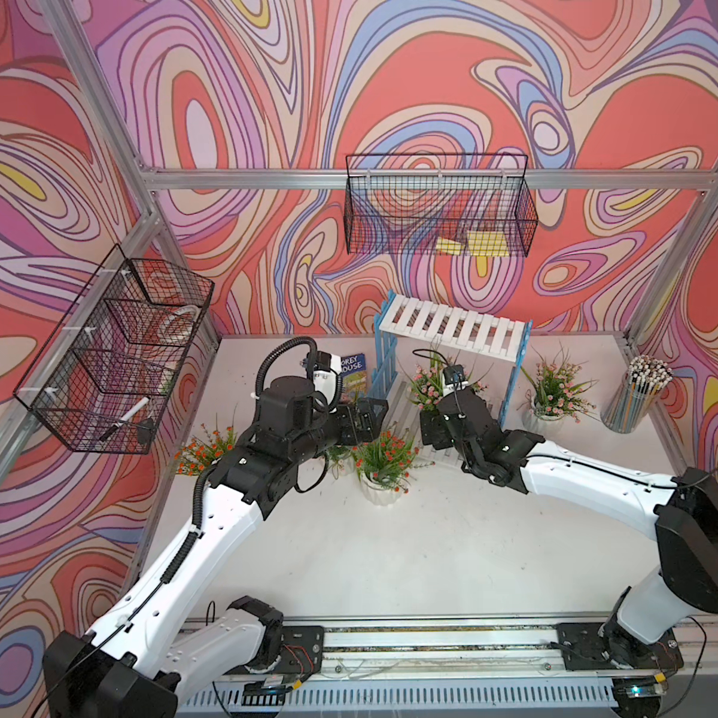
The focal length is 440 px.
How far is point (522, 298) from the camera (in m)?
1.188
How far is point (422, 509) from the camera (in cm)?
91.4
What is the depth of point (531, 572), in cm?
84.2
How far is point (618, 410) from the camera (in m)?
0.997
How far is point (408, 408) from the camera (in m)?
0.813
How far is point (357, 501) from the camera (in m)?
0.921
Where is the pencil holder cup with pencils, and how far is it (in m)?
(642, 379), 0.903 m
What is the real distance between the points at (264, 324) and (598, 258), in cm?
90.0
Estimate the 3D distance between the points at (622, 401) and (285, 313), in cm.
87.6
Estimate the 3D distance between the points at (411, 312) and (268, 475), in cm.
48.4
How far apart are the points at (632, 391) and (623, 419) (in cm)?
9.0
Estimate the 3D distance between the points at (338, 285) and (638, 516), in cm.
88.5
